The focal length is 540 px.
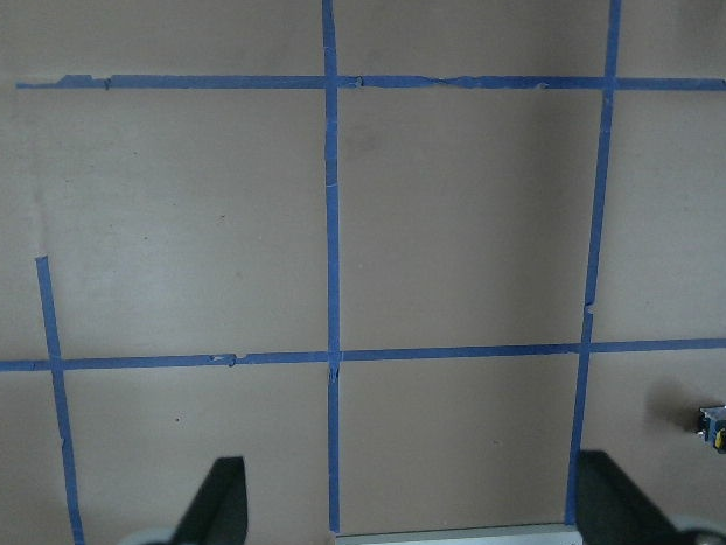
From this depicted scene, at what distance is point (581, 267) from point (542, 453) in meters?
0.189

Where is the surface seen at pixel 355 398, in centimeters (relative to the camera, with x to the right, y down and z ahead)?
(-0.7, 11.8, 51.0)

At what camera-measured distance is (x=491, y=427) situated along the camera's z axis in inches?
20.74

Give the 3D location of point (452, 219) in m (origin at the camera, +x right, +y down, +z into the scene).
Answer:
(0.079, -0.046, 0.479)

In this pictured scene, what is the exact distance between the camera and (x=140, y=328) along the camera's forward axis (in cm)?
48.1

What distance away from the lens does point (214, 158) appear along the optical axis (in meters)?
0.453

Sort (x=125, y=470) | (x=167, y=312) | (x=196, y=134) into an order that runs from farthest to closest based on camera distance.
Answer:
(x=125, y=470) → (x=167, y=312) → (x=196, y=134)

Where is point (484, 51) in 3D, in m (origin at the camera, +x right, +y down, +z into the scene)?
(0.101, -0.183, 0.449)

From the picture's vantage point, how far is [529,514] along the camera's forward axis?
552mm

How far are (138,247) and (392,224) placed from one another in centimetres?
21.9

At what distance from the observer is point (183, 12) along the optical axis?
42.7cm

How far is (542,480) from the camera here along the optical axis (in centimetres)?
54.4

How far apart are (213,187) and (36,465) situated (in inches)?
12.16

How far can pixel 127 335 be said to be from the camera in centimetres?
48.1

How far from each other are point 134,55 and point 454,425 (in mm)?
428

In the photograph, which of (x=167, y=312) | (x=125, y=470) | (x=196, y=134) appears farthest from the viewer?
(x=125, y=470)

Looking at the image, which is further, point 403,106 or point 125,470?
point 125,470

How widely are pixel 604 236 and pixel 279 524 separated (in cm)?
41.4

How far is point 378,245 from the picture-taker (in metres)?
0.479

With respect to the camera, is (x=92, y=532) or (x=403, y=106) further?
(x=92, y=532)

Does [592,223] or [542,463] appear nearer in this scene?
[592,223]

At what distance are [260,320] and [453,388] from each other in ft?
0.628

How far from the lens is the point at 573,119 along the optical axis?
0.466 m
